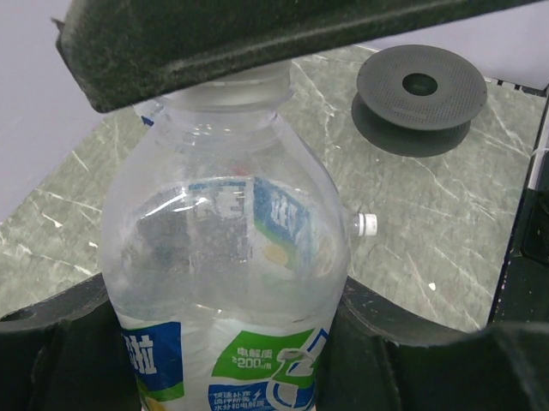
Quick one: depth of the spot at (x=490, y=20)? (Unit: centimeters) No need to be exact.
68
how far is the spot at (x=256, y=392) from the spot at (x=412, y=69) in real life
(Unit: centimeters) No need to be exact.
65
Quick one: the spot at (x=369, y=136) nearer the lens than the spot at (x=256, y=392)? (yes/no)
no
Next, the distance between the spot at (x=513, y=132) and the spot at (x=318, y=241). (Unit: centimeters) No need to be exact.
69
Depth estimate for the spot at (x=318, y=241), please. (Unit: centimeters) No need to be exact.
8
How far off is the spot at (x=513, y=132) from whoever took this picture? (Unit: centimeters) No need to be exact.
64
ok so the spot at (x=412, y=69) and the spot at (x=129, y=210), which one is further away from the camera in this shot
spot at (x=412, y=69)
